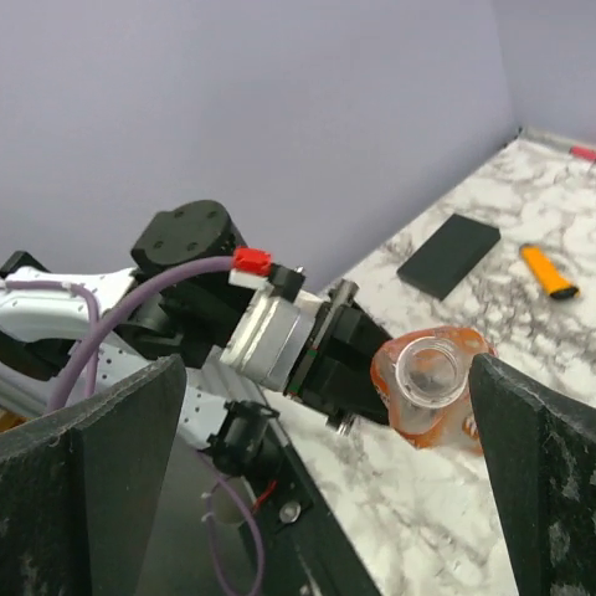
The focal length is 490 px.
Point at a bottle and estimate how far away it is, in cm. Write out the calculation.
Location: (421, 366)
Edge pixels: (424, 447), (437, 328)
Span in pixels = √((437 - 424)² + (447 - 328)²) = 120 px
Real span ≈ 5.7 cm
Depth = focal length × real span / span in pixels = 490 × 5.7 / 120 = 23.3 cm
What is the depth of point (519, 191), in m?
0.881
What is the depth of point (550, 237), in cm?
78.5
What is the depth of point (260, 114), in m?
0.758
